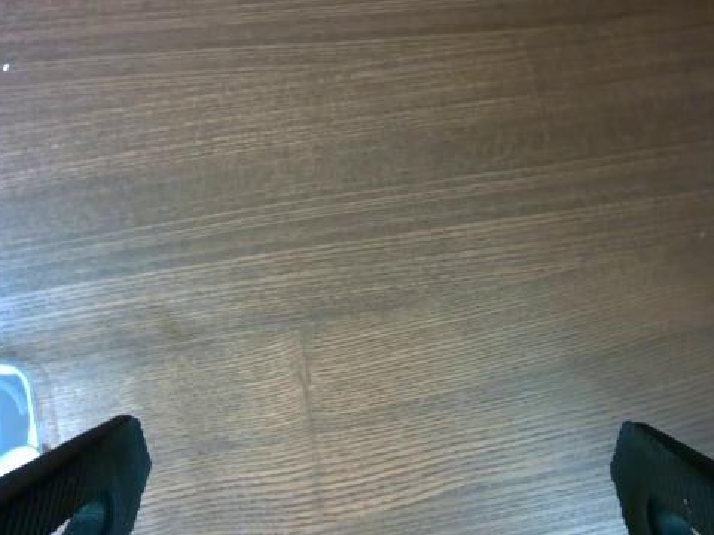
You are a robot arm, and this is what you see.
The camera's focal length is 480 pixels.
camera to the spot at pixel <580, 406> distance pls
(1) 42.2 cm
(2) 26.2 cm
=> (2)
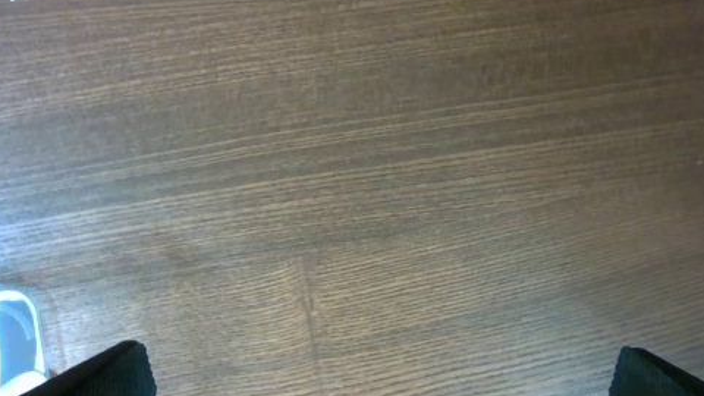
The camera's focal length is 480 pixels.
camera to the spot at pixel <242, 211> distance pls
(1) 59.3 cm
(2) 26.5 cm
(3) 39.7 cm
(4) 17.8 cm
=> (2)
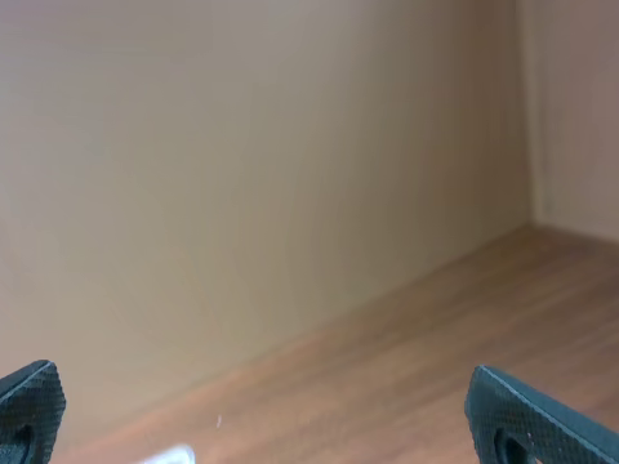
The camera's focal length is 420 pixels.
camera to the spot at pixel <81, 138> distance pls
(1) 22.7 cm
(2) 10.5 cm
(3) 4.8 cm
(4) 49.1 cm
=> (4)
